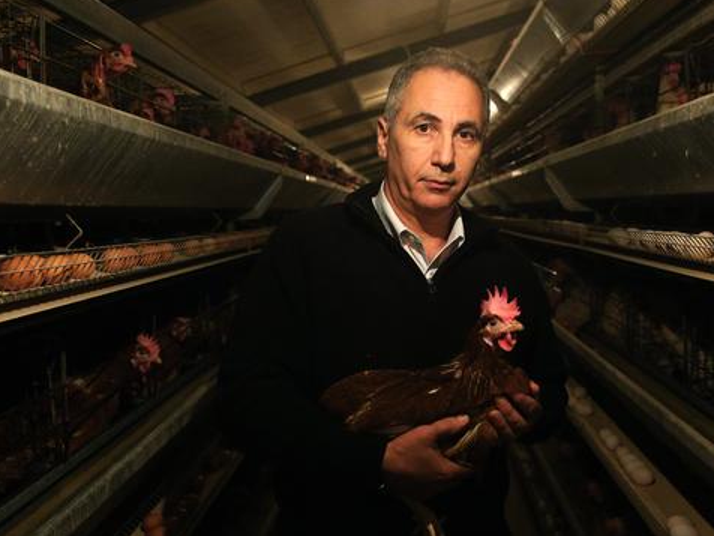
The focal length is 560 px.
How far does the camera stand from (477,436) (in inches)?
41.9

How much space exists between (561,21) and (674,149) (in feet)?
7.08

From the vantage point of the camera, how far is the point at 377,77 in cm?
549

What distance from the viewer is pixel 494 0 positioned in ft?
15.8

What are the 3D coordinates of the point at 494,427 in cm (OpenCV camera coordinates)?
(26, 31, 109)

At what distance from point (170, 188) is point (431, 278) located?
127 cm

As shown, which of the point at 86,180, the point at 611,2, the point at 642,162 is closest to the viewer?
the point at 86,180

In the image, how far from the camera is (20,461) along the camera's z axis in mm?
1414

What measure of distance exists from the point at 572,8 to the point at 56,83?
291 cm

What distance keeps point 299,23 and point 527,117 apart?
2.31 m

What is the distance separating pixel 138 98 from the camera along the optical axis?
1.96m

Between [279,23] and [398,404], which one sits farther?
[279,23]

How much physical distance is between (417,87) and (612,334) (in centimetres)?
219

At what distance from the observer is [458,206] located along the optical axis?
1.38 m

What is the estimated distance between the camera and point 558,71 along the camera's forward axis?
10.9 ft

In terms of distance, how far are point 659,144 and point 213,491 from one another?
2.10 m

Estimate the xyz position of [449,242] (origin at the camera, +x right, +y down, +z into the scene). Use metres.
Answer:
(0.21, -0.06, 1.29)

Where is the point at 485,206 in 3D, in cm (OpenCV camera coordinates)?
(210, -101, 926)

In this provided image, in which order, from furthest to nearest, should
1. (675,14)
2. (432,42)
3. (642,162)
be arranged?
(432,42), (675,14), (642,162)

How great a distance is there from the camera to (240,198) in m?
3.14

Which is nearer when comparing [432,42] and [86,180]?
[86,180]

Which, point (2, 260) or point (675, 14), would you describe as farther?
point (675, 14)

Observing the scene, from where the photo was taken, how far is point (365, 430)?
106 centimetres
